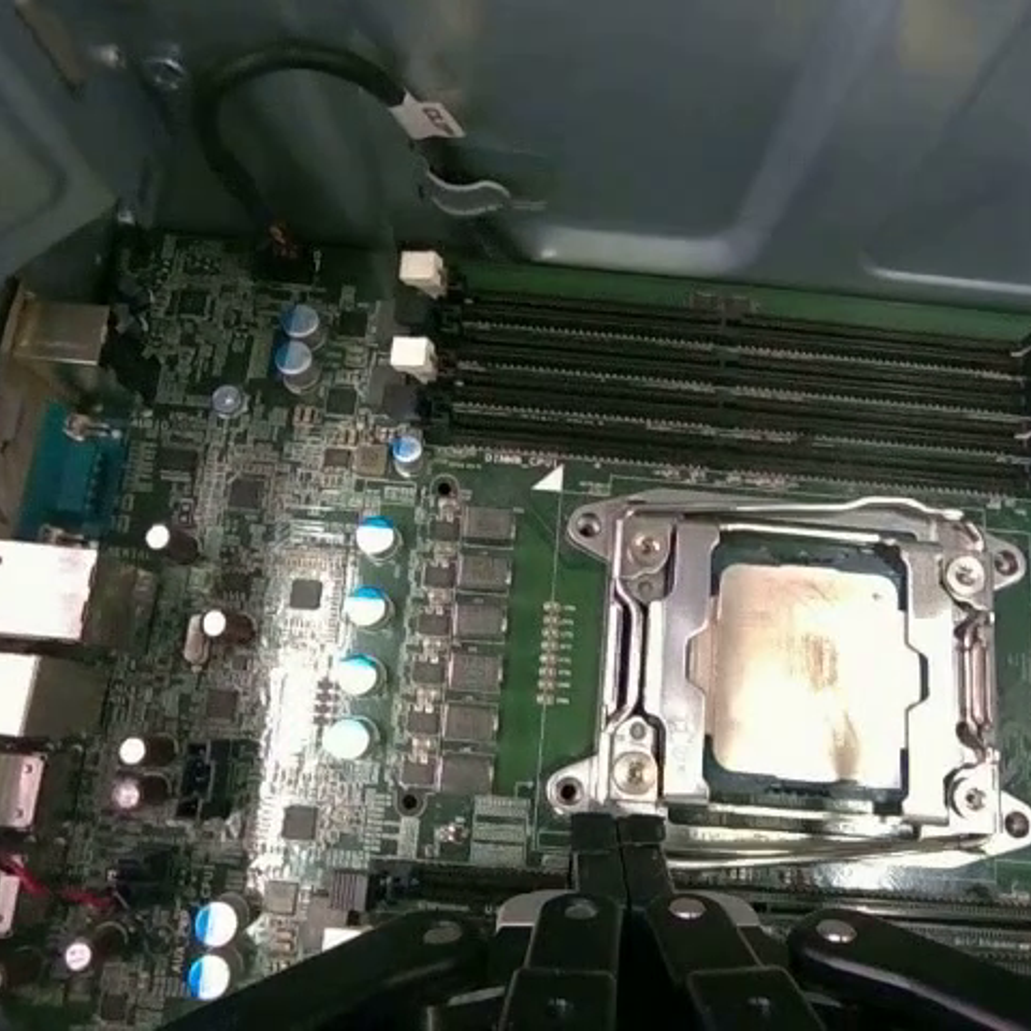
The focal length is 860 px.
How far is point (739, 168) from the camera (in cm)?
17.0
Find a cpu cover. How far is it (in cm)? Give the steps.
Location: (662, 647)
Opposite edges: (791, 503), (791, 864)
Span in the image = 864 - 503 = 361 px
Actual span ≈ 7.5 cm
Distance = focal length * actual span / span in the image = 860 * 7.5 / 361 = 17.9 cm
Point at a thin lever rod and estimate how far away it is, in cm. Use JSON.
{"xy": [802, 510], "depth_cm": 18.6}
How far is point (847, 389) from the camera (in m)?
0.195
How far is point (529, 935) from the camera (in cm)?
11.0
